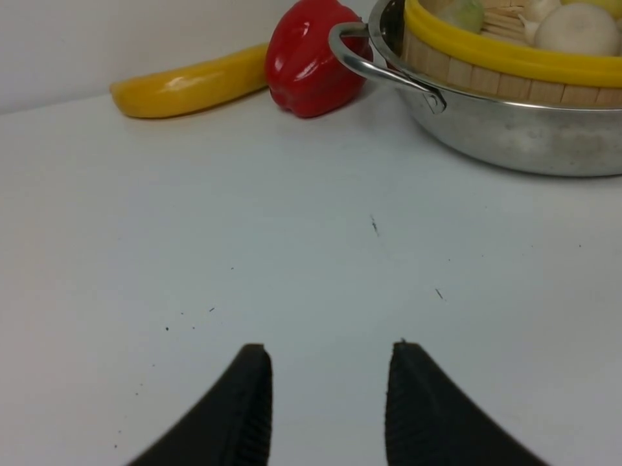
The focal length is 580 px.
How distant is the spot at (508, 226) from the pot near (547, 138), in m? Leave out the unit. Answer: 0.054
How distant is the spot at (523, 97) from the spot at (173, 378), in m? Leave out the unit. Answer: 0.240
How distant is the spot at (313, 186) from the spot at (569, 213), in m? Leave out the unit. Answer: 0.158
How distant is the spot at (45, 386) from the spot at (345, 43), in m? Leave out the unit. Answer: 0.266
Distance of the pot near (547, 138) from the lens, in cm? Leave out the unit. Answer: 32.5
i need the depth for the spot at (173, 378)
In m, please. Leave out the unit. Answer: 0.273
